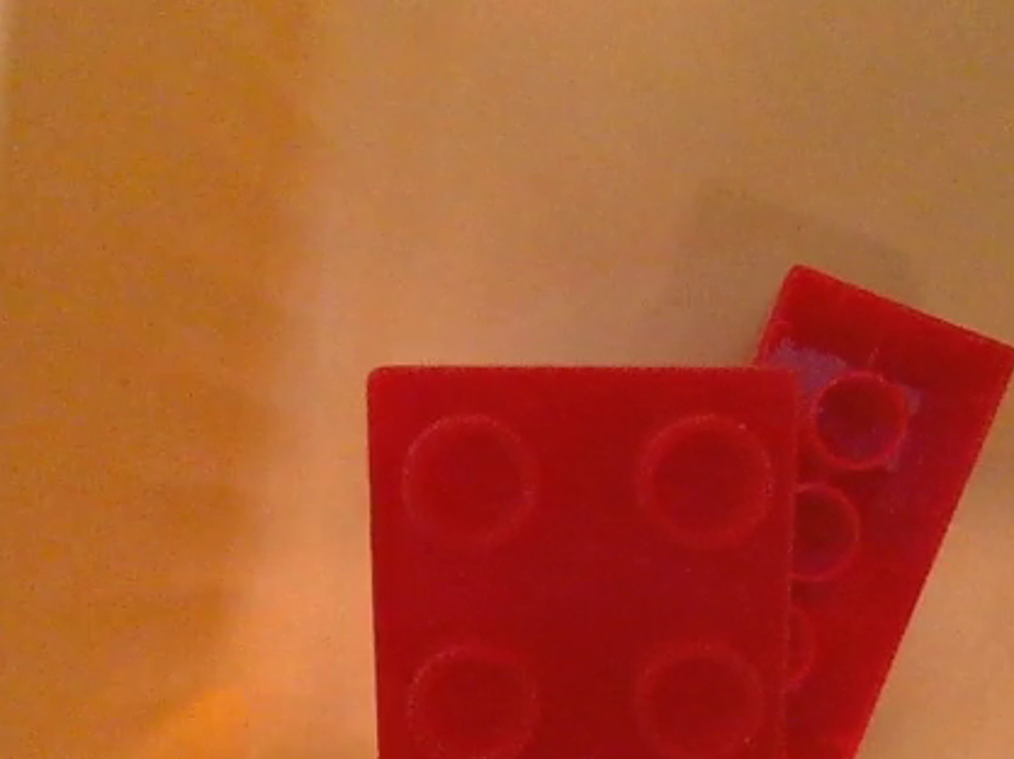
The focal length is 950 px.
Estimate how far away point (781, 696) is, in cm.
6.6
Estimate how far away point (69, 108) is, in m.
0.101
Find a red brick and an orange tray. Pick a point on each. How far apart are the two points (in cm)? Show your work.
Red brick: pixel (592, 718), depth ~ 6.6 cm
Orange tray: pixel (142, 305), depth ~ 11.8 cm
Difference in the image plane ~ 6.8 cm
Depth difference = 11.8 - 6.6 = 5.2 cm
Distance = sqrt(difference in the image plane**2 + depth difference**2) = sqrt(6.8**2 + 5.2**2) = 8.6 cm
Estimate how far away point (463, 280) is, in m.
0.152
